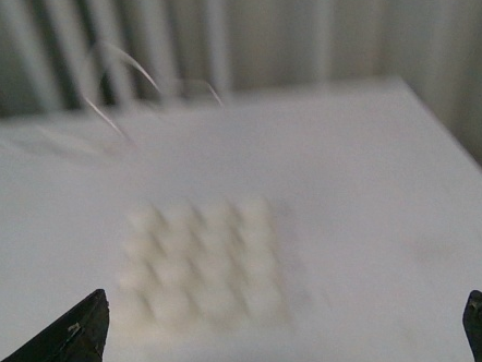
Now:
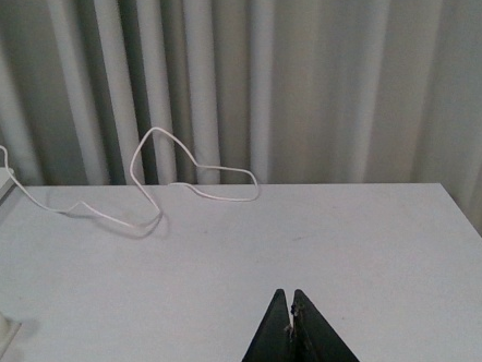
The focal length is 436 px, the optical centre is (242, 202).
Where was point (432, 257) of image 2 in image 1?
[397, 151]
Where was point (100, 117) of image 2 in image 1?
[48, 43]
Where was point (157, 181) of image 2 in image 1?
[118, 108]
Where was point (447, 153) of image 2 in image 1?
[409, 51]
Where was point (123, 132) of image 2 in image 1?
[74, 56]
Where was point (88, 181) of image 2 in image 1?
[46, 115]
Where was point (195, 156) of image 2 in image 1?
[154, 76]
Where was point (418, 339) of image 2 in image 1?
[386, 224]
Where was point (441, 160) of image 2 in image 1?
[403, 60]
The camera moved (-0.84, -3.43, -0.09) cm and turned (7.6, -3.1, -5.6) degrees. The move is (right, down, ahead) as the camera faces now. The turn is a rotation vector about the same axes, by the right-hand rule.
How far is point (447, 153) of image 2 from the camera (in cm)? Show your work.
Match in image 1: (409, 51)
Lens distortion: small
With the camera's turn undone = (409, 51) rotated by (-7.6, 3.1, 5.6) degrees = (442, 128)
Shift in y = 128 − 153 = -25 px
Pixels from centre = 128 − 202 = -74 px
Depth = (focal length × move down − pixels from centre × move ahead) ÷ shift = (436 × (-3.43) − (-74) × (-0.09)) ÷ (-25) = (-1495.48 − 6.66) ÷ (-25) = -1502.14 ÷ (-25) = 60.1 cm
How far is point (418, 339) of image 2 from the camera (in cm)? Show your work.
Match in image 1: (386, 224)
Lens distortion: small
With the camera's turn undone = (386, 224) rotated by (-7.6, 3.1, 5.6) degrees = (410, 299)
Shift in y = 299 − 339 = -40 px
Pixels from centre = 299 − 202 = 97 px
Depth = (focal length × move down − pixels from centre × move ahead) ÷ shift = (436 × (-3.43) − 97 × (-0.09)) ÷ (-40) = (-1495.48 − (-8.73)) ÷ (-40) = -1486.75 ÷ (-40) = 37.2 cm
